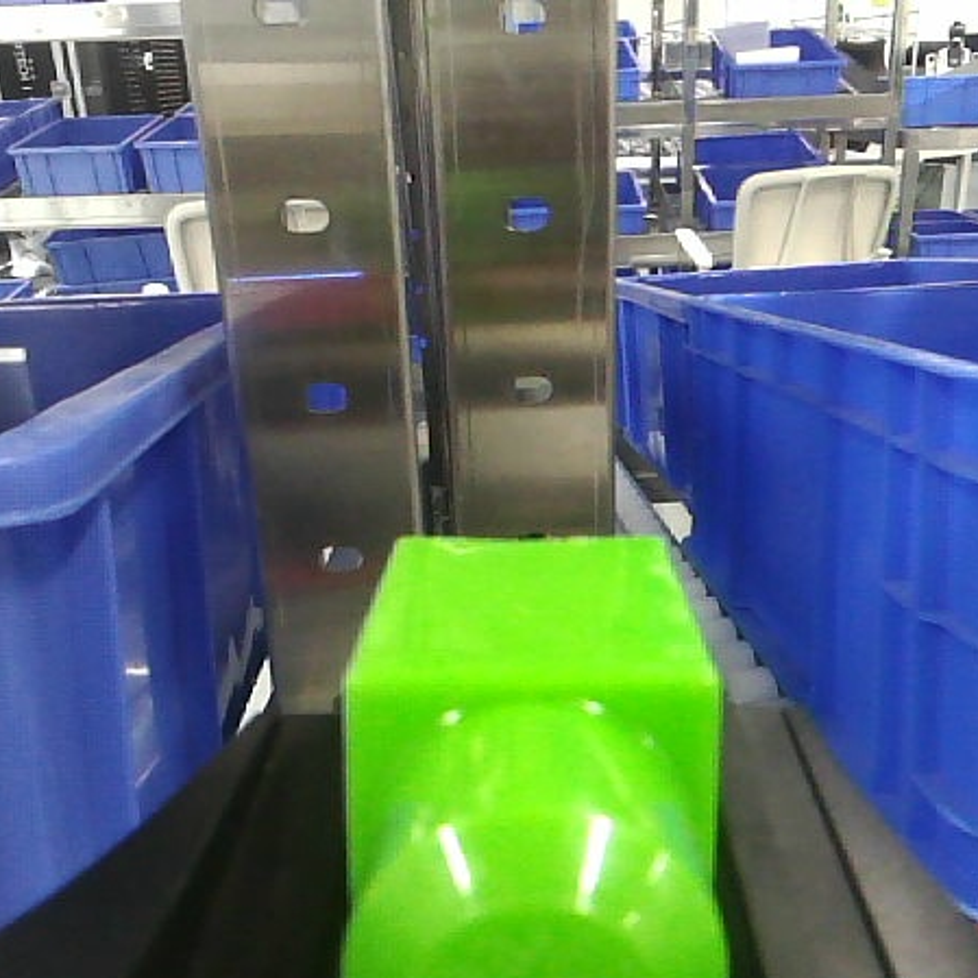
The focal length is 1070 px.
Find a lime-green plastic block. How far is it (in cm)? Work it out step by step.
Position in the image: (532, 739)
Opposite edges: (347, 791), (719, 791)
Span in pixels = 719 − 347 = 372 px
Actual span ≈ 3.0 cm
Depth = focal length × actual span ÷ span in pixels = 1070 × 3.0 ÷ 372 = 8.6 cm
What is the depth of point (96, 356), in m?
0.619
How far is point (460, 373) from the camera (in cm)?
30.8
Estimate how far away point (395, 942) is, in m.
0.075
